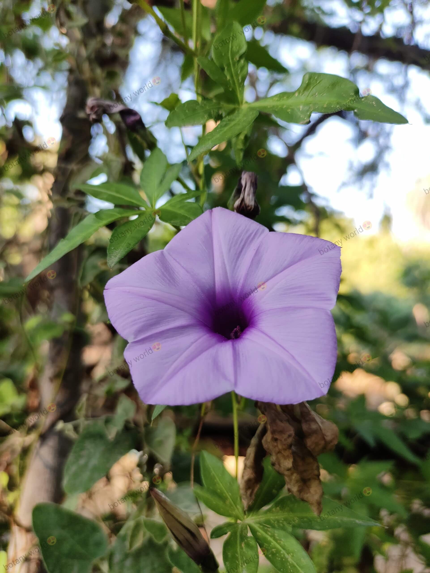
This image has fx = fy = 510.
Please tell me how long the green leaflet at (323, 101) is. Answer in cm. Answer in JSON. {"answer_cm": 5.3}
